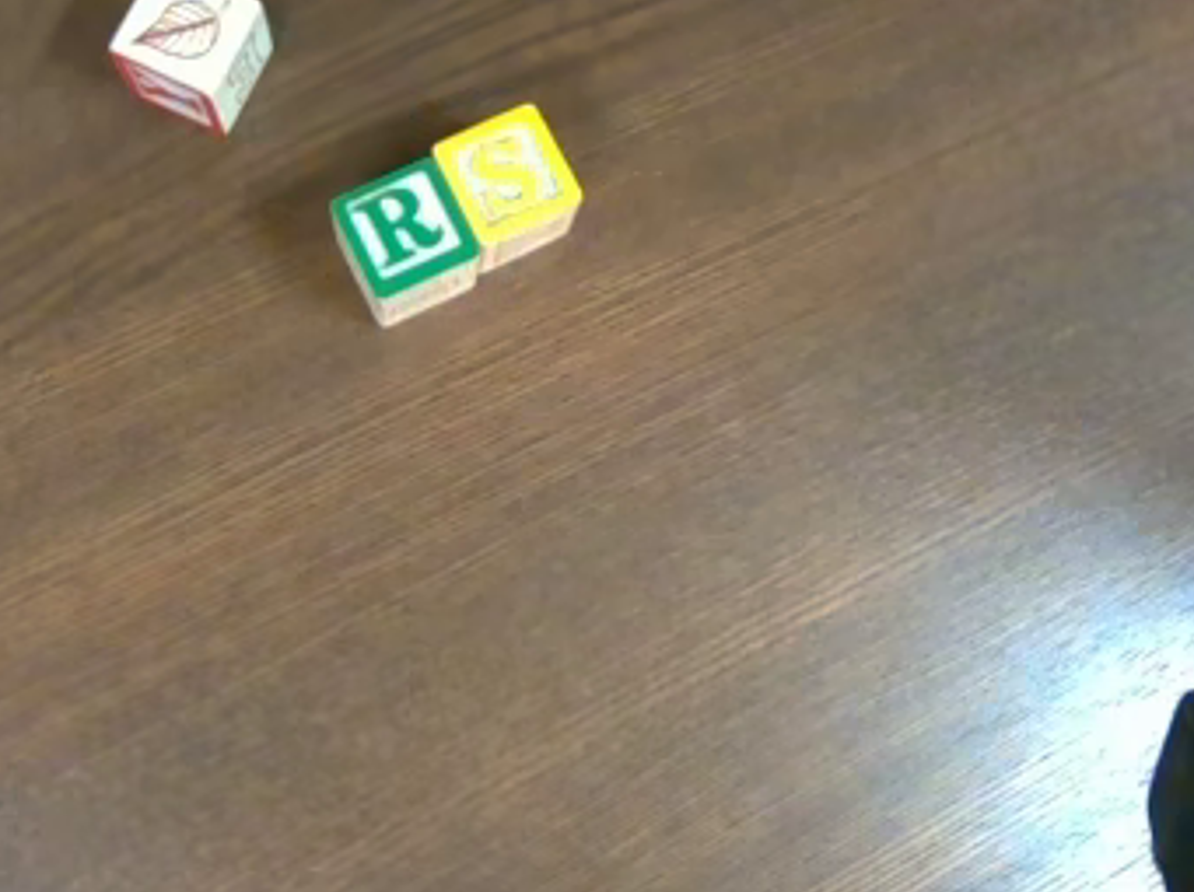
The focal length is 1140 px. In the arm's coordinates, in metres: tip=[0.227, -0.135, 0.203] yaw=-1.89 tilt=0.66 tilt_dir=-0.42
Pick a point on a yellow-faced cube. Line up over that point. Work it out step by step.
Yellow-faced cube: at (516, 190)
Where the gripper would land: (456, 669)
Offset right in the picture ≈ 0.013 m
Offset up in the picture ≈ 0.123 m
Picture right, in the arm's axes = (cos(yaw), sin(yaw)) = (cos(-1.89), sin(-1.89)) = (-0.314, -0.949)
Picture up, in the arm's axes = (-sin(yaw), cos(yaw)) = (0.949, -0.314)
Move = offset right * picture right + offset up * picture up = 0.013 * (-0.314, -0.949) + 0.123 * (0.949, -0.314) = (0.113, -0.051) m
Target = tip + move = (0.227, -0.135) + (0.113, -0.051) = (0.340, -0.186) m
Distance to move = sqrt(0.113^2 + (-0.051)^2) = 0.124 m
Lined up before the move (within 0.02 m)? 0.124 >= 0.02, so no
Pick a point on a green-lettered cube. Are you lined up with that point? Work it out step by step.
Green-lettered cube: at (400, 225)
Where the gripper would land: (456, 669)
Offset right in the picture ≈ -0.017 m
Offset up in the picture ≈ 0.112 m
Picture right, in the arm's axes = (cos(yaw), sin(yaw)) = (cos(-1.89), sin(-1.89)) = (-0.314, -0.949)
Picture up, in the arm's axes = (-sin(yaw), cos(yaw)) = (0.949, -0.314)
Move = offset right * picture right + offset up * picture up = -0.017 * (-0.314, -0.949) + 0.112 * (0.949, -0.314) = (0.112, -0.019) m
Target = tip + move = (0.227, -0.135) + (0.112, -0.019) = (0.339, -0.154) m
Distance to move = sqrt(0.112^2 + (-0.019)^2) = 0.114 m
Lined up (within 0.02 m)? 0.114 >= 0.02, so no
